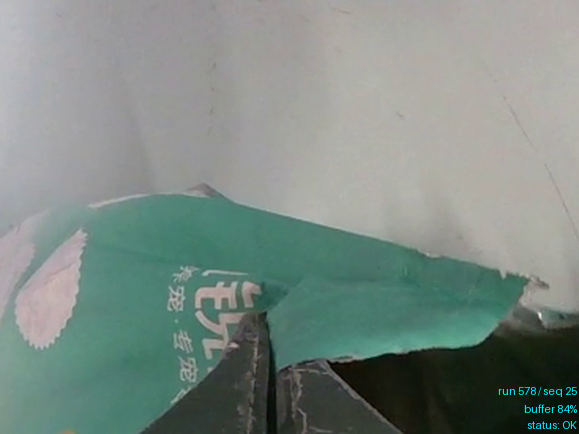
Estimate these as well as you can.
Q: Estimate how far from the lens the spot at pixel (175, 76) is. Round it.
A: ~0.48m.
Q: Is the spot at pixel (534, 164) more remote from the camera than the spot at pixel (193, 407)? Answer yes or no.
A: Yes.
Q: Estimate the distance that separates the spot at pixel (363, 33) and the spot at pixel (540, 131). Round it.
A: ~0.14m.
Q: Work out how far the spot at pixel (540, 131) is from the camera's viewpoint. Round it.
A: ~0.45m.
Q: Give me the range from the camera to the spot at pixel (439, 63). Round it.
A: ~0.46m.
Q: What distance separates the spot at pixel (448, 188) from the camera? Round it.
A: ~0.46m.
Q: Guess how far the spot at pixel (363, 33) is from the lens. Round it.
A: ~0.47m.
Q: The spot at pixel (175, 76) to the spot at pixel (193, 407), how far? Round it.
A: ~0.41m.
